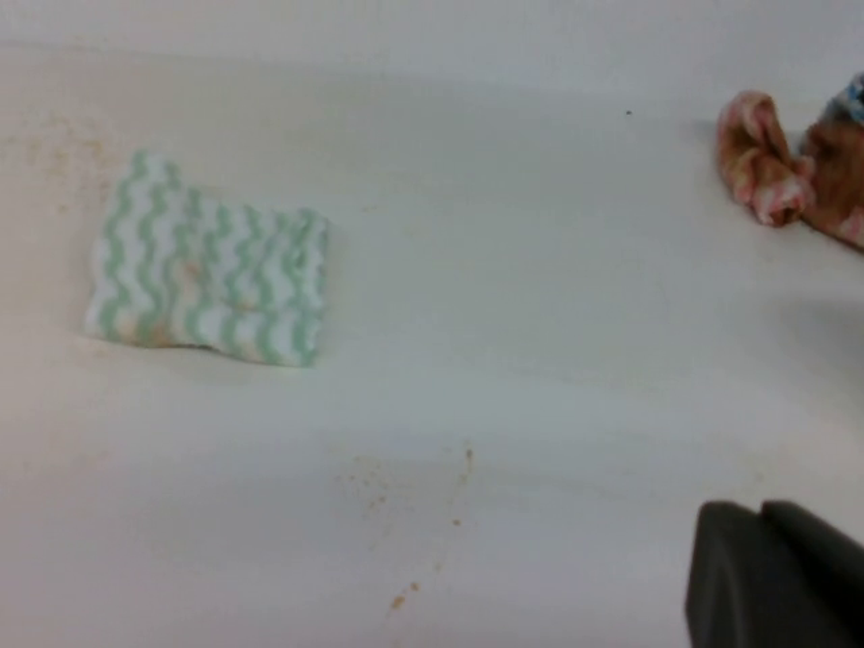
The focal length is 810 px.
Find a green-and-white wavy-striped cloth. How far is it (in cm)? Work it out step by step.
Location: (193, 270)
Edge pixels: (98, 240), (323, 280)
Size in pixels = √((323 - 98)² + (280 - 240)²) = 229 px
Real size ≈ 9.2 cm
Depth = focal length × real size / size in pixels = 810 × 9.2 / 229 = 32.5 cm
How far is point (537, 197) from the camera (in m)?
0.444
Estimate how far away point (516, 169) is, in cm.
46.3
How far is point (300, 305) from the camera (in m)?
0.338
